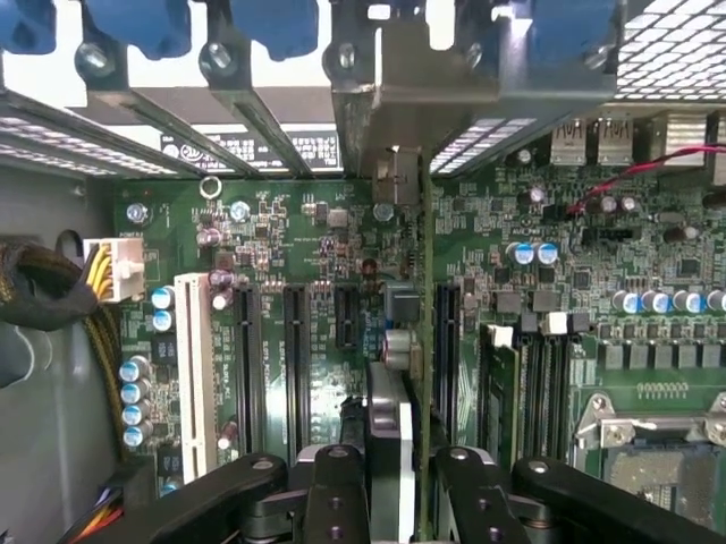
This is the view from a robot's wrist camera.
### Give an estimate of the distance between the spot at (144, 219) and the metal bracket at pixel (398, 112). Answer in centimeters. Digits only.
14

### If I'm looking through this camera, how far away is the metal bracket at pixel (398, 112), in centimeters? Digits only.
8

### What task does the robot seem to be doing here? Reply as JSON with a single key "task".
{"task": "inserting or removing an expansion card in a computer motherboard"}

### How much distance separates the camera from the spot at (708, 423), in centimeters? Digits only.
19

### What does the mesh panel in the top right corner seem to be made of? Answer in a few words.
Perforated metal

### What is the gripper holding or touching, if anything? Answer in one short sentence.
The gripper seems to be holding a circuit card standing upright between its fingers.

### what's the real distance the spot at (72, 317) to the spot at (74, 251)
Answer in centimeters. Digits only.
5

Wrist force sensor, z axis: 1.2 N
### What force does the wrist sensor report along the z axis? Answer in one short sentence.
The wrist sensor reports 1.2 N along the z axis.

